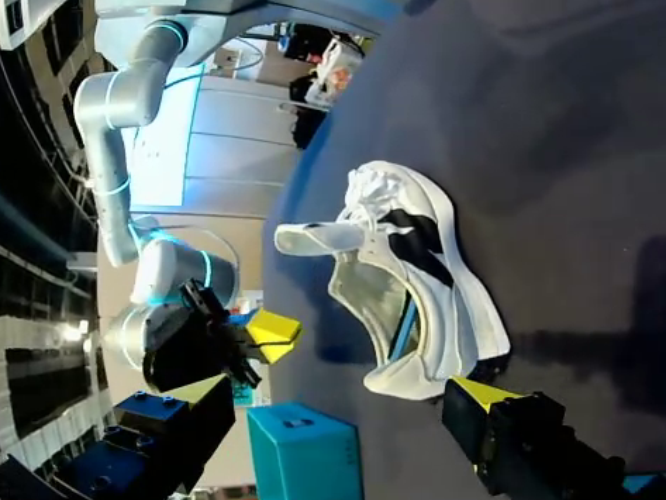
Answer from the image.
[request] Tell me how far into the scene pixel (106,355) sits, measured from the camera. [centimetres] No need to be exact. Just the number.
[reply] 175
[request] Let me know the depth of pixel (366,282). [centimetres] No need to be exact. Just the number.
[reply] 28
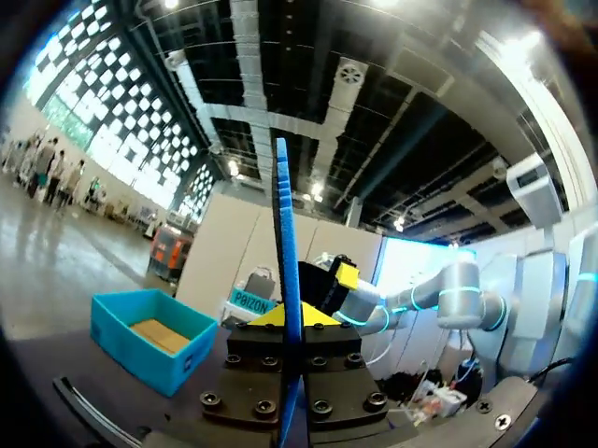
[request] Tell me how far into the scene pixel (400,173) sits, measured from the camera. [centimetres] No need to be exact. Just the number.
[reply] 627
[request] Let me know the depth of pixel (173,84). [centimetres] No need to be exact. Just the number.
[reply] 506
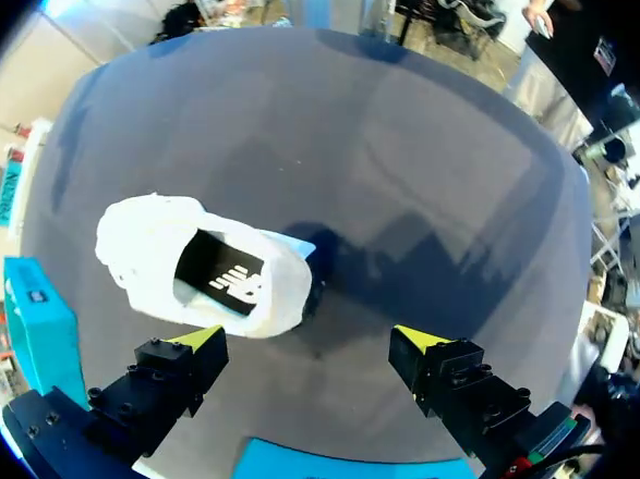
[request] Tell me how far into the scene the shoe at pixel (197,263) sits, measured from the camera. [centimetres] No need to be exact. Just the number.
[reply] 19
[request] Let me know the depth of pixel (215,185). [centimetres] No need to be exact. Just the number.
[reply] 25
